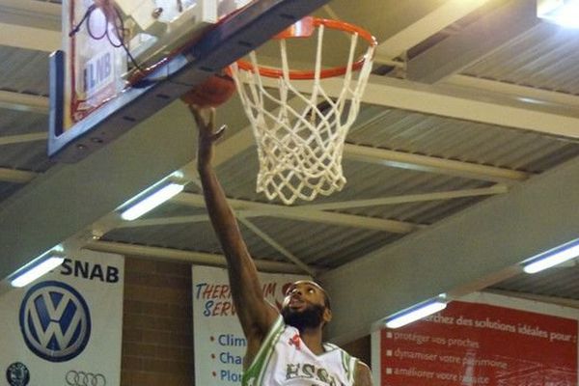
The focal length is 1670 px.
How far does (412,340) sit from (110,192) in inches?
193

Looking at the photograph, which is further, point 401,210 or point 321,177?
point 401,210

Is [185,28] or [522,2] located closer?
[185,28]

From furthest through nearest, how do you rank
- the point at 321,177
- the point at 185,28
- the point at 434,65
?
the point at 434,65, the point at 321,177, the point at 185,28

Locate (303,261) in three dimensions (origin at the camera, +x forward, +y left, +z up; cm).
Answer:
(1677, -14, -68)

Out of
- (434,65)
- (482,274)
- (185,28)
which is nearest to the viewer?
(185,28)

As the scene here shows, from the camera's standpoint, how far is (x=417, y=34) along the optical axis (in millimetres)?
9992

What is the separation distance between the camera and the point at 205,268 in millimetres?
16172

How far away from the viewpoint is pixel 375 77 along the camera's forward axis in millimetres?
11062

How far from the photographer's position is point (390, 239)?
53.0ft

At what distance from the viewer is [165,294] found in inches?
635

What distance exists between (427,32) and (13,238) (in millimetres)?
5454

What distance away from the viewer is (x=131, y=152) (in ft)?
40.8

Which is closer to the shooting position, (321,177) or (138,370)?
(321,177)

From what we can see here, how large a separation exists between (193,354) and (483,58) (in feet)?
18.6

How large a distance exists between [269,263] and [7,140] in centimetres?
421

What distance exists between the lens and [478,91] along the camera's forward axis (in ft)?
38.1

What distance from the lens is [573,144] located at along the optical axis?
13773 millimetres

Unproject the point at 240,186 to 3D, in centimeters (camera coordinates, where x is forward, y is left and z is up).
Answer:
(1466, 43, 5)

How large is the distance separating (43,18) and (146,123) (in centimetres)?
175

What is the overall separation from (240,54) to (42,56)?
527 cm

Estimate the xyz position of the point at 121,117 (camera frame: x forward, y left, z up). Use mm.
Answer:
(7539, 759, 341)

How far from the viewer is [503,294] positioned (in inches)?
681
